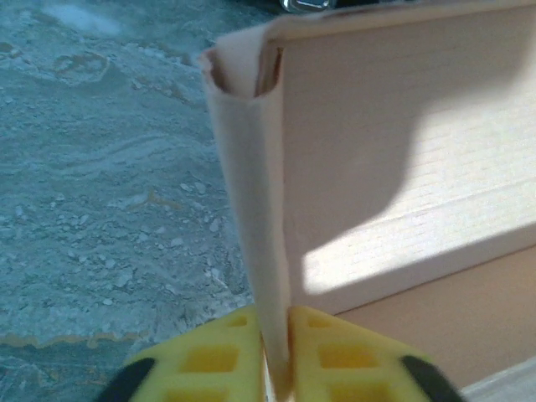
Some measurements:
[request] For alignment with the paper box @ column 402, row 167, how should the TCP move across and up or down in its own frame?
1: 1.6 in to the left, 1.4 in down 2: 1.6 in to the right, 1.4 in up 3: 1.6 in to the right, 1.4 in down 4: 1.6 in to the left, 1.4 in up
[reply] 2
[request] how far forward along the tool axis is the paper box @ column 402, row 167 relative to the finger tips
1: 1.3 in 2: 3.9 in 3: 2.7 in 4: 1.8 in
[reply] 1
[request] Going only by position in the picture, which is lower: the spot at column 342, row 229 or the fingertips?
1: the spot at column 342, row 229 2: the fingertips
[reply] 2
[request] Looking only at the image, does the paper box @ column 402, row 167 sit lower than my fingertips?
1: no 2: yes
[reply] 1
